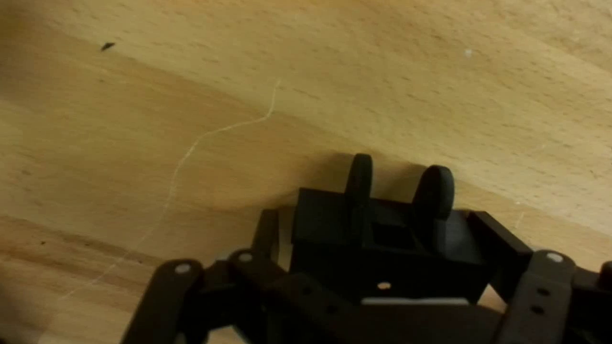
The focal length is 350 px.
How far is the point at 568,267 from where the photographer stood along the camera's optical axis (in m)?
0.111

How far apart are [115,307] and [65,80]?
133mm

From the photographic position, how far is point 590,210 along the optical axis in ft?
0.516

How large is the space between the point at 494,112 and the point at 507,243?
0.050m

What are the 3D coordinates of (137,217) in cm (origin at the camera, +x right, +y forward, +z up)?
(-8.1, 16.8, -2.1)

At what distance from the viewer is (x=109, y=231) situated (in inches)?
6.82

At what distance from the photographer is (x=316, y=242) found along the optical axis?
5.02 inches

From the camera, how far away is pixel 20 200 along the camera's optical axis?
0.165 metres

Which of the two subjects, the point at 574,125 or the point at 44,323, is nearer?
the point at 574,125

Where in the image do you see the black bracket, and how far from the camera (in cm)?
[390, 260], 13.0 cm

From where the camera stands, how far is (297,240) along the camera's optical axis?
12.8 centimetres

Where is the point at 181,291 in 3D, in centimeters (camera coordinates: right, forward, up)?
(-3.4, 9.6, -3.2)

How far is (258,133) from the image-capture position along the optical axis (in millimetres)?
144

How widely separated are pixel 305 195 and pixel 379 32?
0.070 metres

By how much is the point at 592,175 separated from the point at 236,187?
153mm

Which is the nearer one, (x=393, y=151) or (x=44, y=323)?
(x=393, y=151)

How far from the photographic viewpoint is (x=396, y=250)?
0.130 metres

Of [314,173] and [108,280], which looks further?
[108,280]
